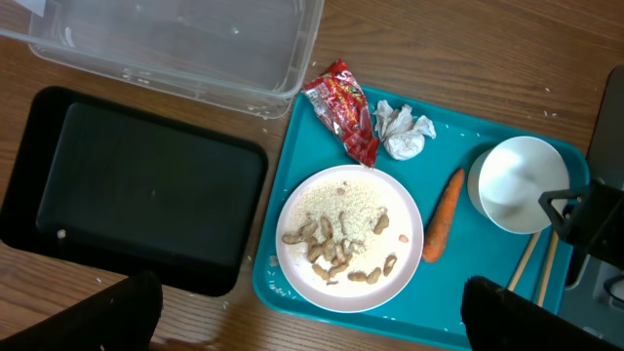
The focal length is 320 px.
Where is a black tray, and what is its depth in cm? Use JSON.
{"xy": [133, 191], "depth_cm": 39.4}
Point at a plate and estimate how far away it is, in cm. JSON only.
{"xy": [349, 296], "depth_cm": 40.8}
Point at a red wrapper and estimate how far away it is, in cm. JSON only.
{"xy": [334, 93], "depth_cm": 38.4}
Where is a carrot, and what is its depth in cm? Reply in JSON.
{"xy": [439, 229], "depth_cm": 39.9}
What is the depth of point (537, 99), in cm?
43.5
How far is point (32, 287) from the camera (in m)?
0.390
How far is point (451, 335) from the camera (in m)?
0.426
